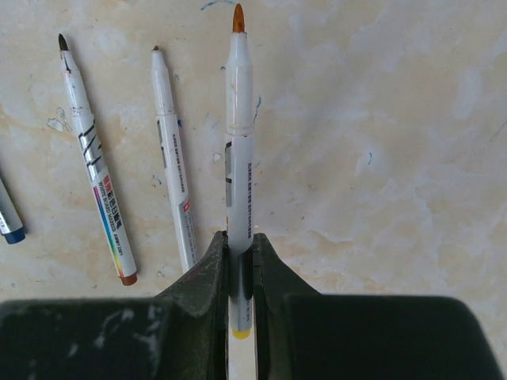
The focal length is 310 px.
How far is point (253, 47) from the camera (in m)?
0.148
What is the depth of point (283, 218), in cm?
18.1
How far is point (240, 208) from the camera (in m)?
0.103
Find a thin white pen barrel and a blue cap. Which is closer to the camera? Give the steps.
Thin white pen barrel: at (83, 120), depth ≈ 15.0 cm
Blue cap: at (14, 237), depth ≈ 17.2 cm
Depths: 15.0 < 17.2
Closer to the camera: thin white pen barrel
